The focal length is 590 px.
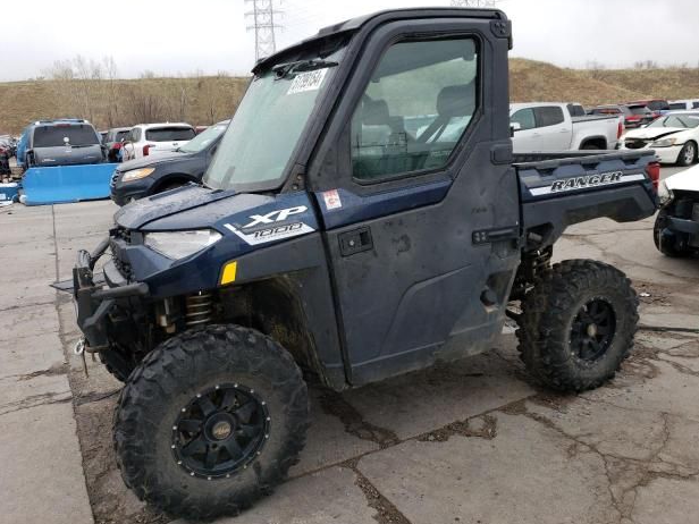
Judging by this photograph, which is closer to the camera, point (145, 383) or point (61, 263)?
point (145, 383)

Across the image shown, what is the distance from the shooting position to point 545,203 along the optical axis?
3.46 metres

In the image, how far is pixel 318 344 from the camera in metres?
2.86

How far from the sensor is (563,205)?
3.56 m

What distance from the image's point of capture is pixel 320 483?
299 cm

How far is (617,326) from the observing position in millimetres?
3851

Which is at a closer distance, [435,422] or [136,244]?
[136,244]

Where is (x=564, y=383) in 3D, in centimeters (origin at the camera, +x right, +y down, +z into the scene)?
(135, 77, 373)

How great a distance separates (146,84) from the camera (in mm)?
78466

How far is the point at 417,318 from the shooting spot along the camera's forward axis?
3057 millimetres

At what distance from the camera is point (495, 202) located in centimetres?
321

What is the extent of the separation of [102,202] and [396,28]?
13624 mm

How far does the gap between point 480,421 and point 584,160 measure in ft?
5.69

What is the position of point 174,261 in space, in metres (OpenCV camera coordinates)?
(-0.75, 0.00, 2.52)

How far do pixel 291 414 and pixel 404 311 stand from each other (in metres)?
0.76

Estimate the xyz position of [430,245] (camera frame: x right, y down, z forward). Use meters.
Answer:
(0.41, -0.08, 3.02)

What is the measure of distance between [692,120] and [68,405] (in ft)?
58.1

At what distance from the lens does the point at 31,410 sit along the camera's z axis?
13.1 feet

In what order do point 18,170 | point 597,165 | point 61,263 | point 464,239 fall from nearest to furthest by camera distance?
point 464,239, point 597,165, point 61,263, point 18,170

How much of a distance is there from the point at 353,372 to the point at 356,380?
0.18ft

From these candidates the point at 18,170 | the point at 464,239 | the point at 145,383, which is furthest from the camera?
the point at 18,170

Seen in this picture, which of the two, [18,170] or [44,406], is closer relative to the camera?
[44,406]

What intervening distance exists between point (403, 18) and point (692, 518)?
266 cm
